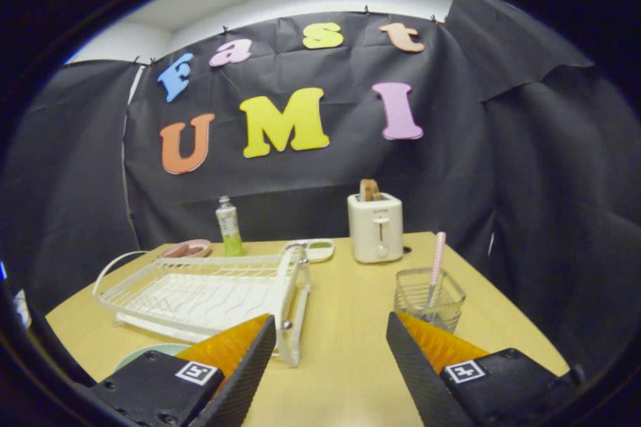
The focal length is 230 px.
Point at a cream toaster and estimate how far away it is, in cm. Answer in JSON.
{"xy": [375, 226], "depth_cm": 54.3}
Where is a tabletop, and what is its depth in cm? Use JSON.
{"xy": [341, 385], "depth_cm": 20.2}
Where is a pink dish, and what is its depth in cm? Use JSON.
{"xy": [187, 249], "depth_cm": 72.4}
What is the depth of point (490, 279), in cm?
86.4
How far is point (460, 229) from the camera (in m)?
0.865
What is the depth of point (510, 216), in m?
0.701
